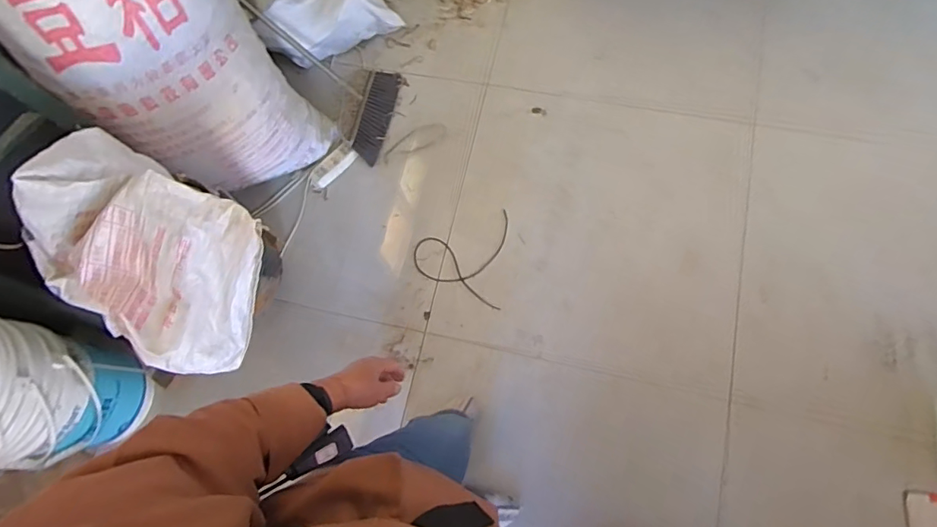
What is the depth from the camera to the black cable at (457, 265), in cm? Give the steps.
Edge pixels: (414, 268), (506, 211)
Real span across the view ≈ 31.1 cm
Span in the image = √((506 - 414)² + (268 - 211)²) = 108 px
Focal length ≈ 490 px
Distance from the camera = focal length · real span / span in the image = 490 · 31.1 / 108 = 141.1 cm
